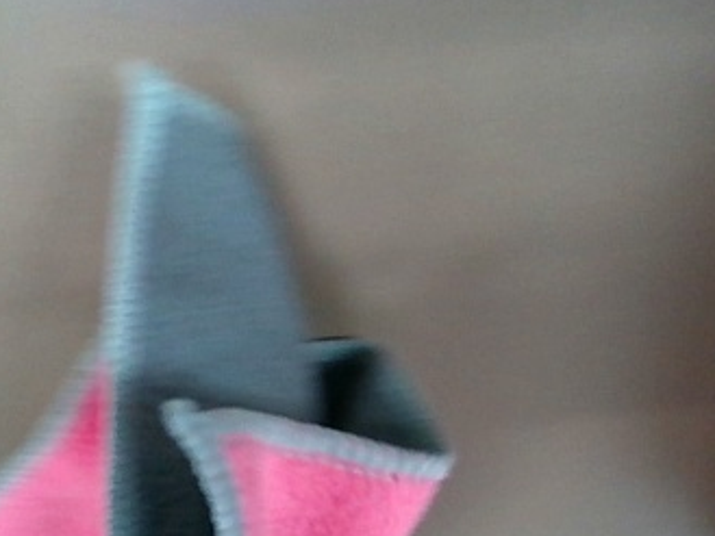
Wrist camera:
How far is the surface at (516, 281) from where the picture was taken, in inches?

9.3

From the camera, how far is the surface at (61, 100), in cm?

20.0

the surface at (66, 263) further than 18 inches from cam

no

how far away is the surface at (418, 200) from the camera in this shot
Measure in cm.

22.3

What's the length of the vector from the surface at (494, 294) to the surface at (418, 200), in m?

0.036

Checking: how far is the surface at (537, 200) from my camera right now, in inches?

9.0

